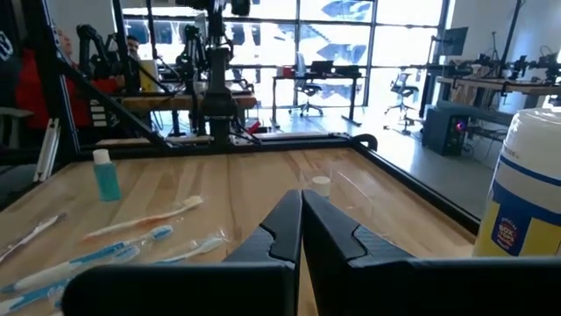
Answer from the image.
axial distance tip to the toothbrush at x=53, y=273: 16cm.
lateral correction for the toothbrush at x=53, y=273: Left.
the toothbrush at x=53, y=273 offset above or below gripper aim (wrist camera): 18cm down.
